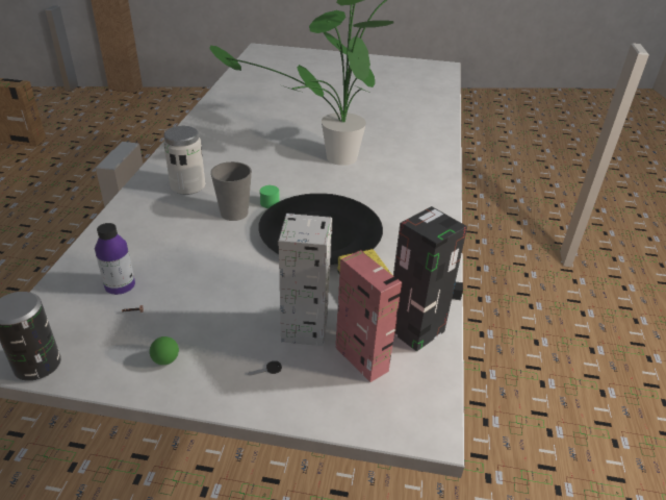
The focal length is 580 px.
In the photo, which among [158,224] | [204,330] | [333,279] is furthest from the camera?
[158,224]

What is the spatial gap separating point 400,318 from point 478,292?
1.394m

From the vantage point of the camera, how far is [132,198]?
124.7 cm

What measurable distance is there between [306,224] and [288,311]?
14.2cm

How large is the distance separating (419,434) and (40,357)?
0.545 metres

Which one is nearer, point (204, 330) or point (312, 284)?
point (312, 284)

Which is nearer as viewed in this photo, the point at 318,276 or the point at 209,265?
the point at 318,276

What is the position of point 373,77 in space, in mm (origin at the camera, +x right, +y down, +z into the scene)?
(88, -380, 1292)

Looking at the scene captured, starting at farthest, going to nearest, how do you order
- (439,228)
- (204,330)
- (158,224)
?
1. (158,224)
2. (204,330)
3. (439,228)

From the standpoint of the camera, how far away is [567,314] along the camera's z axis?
2.162m

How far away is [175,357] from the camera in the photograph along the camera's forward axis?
873 millimetres

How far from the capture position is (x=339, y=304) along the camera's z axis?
864mm

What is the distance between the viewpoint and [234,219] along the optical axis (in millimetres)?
1191

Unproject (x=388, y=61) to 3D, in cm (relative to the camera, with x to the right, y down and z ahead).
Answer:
(18.8, -63.3, 197.4)

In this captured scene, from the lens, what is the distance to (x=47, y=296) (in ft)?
3.263

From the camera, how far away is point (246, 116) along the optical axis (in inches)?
62.73

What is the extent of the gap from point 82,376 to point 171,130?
563mm

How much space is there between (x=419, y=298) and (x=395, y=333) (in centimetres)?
10.7

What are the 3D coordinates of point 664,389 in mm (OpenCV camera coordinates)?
(1072, 449, 1895)

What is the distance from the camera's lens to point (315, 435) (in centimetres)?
79.5

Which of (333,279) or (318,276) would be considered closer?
(318,276)

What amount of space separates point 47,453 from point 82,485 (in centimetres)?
16.0

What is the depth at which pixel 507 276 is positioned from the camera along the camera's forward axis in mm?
2323
